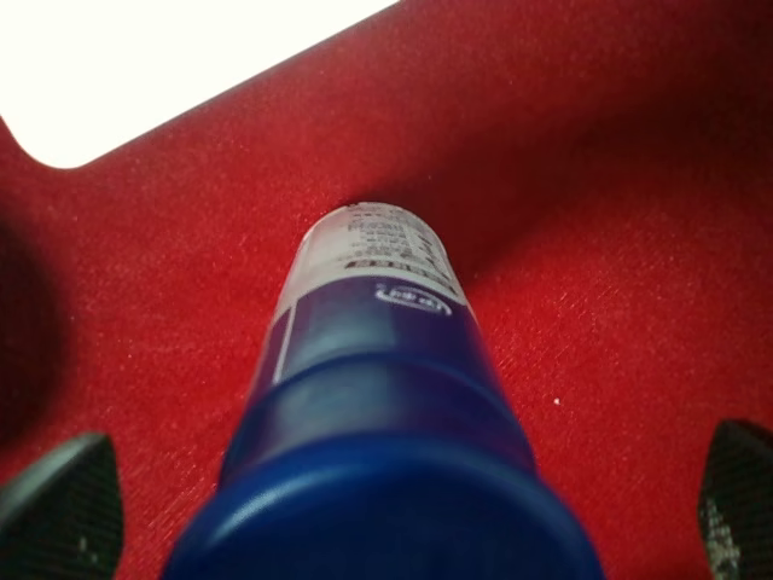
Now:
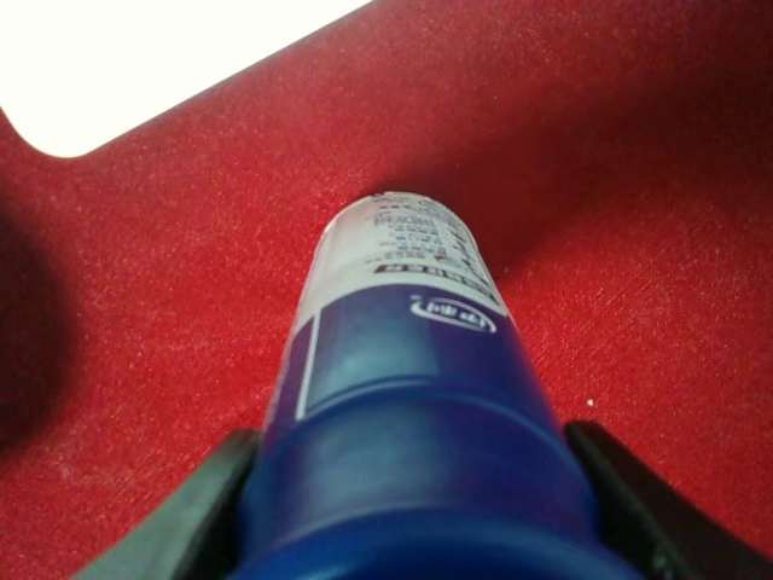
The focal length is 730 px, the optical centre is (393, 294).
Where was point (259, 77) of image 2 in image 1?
[245, 96]
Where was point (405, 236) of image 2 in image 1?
[375, 238]
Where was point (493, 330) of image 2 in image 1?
[448, 313]
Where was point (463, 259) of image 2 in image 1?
[427, 257]
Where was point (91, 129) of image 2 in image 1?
[88, 143]
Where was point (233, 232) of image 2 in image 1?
[220, 240]
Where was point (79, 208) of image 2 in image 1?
[74, 217]
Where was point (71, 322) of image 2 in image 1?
[65, 325]
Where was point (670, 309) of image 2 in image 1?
[630, 313]
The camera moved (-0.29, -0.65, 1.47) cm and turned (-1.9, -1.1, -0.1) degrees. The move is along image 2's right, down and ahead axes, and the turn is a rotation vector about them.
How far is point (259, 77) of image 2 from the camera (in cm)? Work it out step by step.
Same point in image 1: (245, 96)
Lens distortion: small
Corrected for the turn = (245, 96) rotated by (1.9, 1.1, 0.1) degrees = (259, 70)
Disparity in y = 70 - 77 = -7 px, too small to triangulate
Depth ~ 20.8 cm
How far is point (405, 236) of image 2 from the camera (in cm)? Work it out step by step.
Same point in image 1: (375, 238)
Lens distortion: small
Corrected for the turn = (375, 238) rotated by (1.9, 1.1, 0.1) degrees = (389, 214)
Disparity in y = 214 - 236 = -22 px
Pixels from centre = 214 - 294 = -80 px
Depth = (focal length * move down - pixels from centre * move ahead) / disparity = (730 * (-0.65) - (-80) * 1.47) / (-22) = (-474.5 - (-117.6)) / (-22) = -356.9 / (-22) = 16.2 cm
